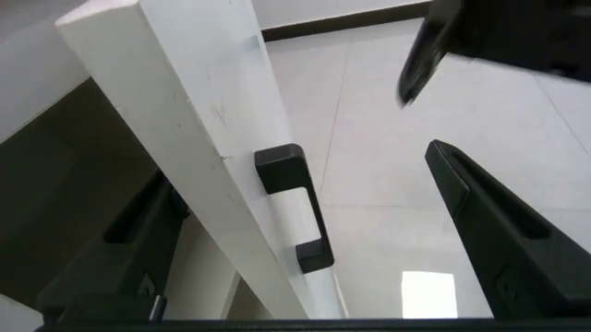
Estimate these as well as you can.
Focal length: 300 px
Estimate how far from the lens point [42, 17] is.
Point [42, 17] sits 0.185 meters from the camera.
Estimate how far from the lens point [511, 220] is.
Point [511, 220] sits 0.086 meters from the camera.
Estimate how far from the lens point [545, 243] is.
Point [545, 243] sits 0.077 meters from the camera.
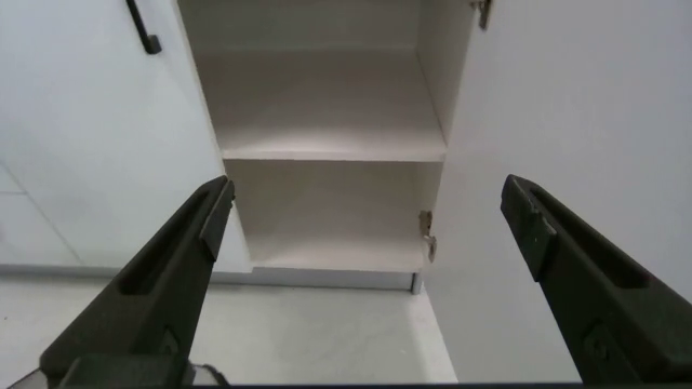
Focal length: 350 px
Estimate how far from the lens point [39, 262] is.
Point [39, 262] sits 0.800 meters from the camera.
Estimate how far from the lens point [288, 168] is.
Point [288, 168] sits 0.924 meters from the camera.
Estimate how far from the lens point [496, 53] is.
Point [496, 53] sits 0.385 meters from the camera.
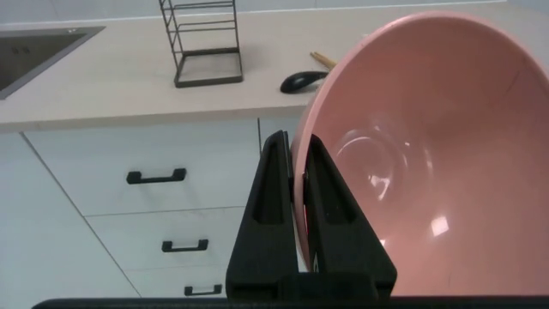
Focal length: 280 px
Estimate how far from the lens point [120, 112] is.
Point [120, 112] sits 0.409 meters from the camera.
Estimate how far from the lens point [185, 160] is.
Point [185, 160] sits 0.481 meters from the camera.
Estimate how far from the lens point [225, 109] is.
Point [225, 109] sits 0.408 meters from the camera.
